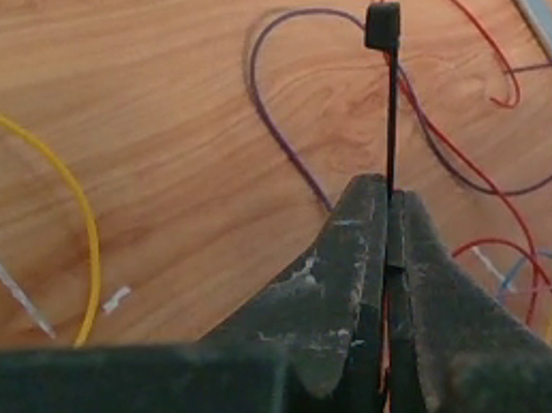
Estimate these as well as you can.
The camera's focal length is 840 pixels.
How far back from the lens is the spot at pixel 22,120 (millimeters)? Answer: Looks like 224 mm.
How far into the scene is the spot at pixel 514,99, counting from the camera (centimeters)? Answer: The camera is 39.4 cm from the spot at pixel 514,99.
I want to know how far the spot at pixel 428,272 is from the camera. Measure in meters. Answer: The spot at pixel 428,272 sits about 0.101 m away.
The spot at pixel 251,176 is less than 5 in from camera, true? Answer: no
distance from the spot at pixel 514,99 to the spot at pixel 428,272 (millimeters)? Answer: That's roughly 314 mm.
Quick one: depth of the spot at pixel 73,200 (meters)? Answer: Looks like 0.223 m.
